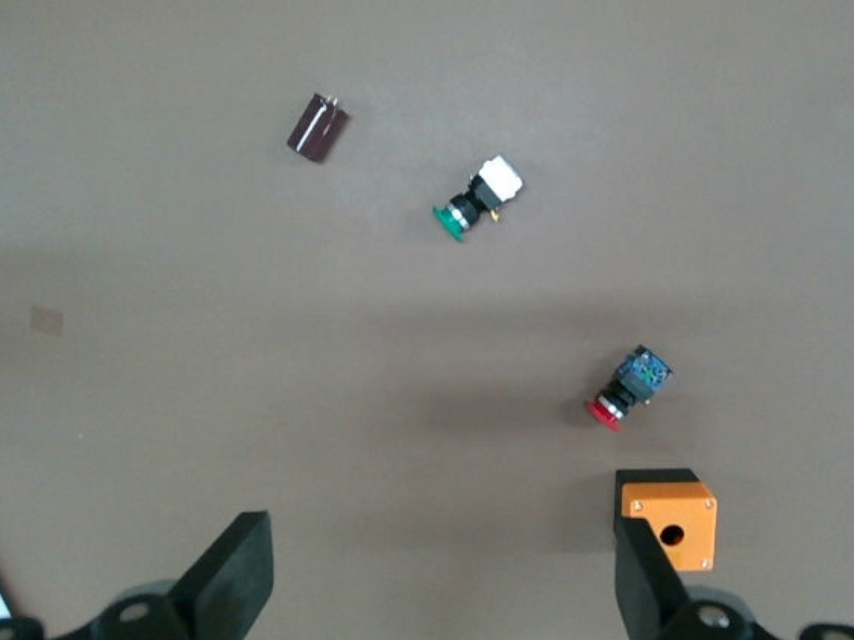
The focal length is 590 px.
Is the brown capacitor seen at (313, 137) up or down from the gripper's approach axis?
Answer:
Move the gripper up.
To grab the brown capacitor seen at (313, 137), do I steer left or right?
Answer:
Confirmed: left.
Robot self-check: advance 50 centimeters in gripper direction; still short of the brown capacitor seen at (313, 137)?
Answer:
no
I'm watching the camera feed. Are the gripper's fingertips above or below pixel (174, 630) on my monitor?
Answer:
In the photo, the gripper's fingertips are above pixel (174, 630).
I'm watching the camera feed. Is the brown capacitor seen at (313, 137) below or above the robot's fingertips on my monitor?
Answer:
In the picture, the brown capacitor seen at (313, 137) is above the robot's fingertips.
